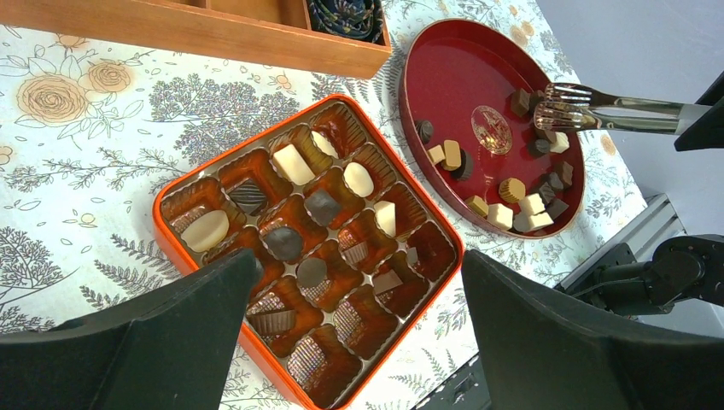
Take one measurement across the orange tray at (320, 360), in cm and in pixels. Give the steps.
True span ≈ 18.2 cm
Edges: (236, 147), (395, 346)
Apparent span = √((395 - 236)² + (346 - 147)²) = 255 px
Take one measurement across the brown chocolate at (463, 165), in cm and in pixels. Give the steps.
True span ≈ 3.0 cm
Edges: (458, 179), (469, 154)
Apparent span = √((469 - 458)² + (179 - 154)²) = 27 px
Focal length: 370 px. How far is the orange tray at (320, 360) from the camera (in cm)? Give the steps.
Depth = focal length · true span / apparent span = 370 · 18.2 / 255 = 26.4 cm
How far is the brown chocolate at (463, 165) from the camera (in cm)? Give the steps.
Depth = focal length · true span / apparent span = 370 · 3.0 / 27 = 41.1 cm
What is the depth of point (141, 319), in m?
0.076
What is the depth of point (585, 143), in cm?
58.5
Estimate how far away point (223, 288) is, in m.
0.116
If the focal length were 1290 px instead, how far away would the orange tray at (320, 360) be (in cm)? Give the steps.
Depth = focal length · true span / apparent span = 1290 · 18.2 / 255 = 92.1 cm
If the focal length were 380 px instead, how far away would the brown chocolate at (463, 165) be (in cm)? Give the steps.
Depth = focal length · true span / apparent span = 380 · 3.0 / 27 = 42.2 cm
